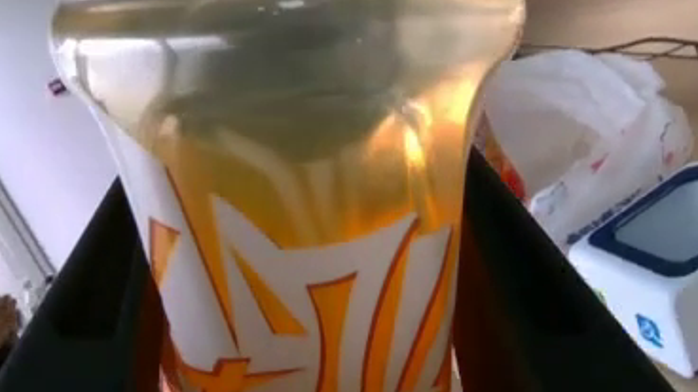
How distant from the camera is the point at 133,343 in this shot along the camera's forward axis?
7.8 centimetres

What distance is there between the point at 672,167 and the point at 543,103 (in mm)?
176

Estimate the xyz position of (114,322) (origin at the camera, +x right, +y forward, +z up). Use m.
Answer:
(-0.032, 0.082, -0.018)

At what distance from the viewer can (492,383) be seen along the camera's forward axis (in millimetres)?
91

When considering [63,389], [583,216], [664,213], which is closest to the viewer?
[63,389]

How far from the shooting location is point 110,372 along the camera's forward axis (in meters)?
0.07

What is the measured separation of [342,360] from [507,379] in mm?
21

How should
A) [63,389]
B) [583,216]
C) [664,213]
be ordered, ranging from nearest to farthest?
[63,389] < [664,213] < [583,216]

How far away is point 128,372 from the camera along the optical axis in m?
0.07

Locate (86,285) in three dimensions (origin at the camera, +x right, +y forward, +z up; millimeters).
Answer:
(-38, 86, -13)

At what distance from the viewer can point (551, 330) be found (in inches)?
3.42

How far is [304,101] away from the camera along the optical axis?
7.0 cm

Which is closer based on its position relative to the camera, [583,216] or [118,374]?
[118,374]

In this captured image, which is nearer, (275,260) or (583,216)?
(275,260)

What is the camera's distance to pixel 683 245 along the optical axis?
371 millimetres

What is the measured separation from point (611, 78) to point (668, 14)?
302 mm

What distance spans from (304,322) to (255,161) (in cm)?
2.3

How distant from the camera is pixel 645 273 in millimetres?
366

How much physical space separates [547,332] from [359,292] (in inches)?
0.99

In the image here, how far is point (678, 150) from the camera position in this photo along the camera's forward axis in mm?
542

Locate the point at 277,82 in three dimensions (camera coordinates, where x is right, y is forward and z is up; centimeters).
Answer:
(-0.8, 6.9, 1.3)

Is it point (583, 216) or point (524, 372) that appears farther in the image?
point (583, 216)

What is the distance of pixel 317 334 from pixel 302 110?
1.18 inches
